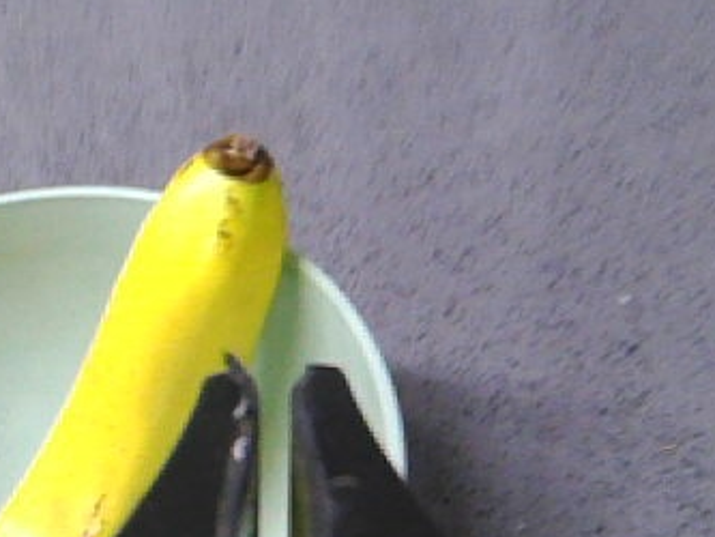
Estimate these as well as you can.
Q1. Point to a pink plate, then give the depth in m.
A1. not in the image

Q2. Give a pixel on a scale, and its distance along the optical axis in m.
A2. no scale visible

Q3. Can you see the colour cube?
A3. no

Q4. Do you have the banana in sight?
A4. yes

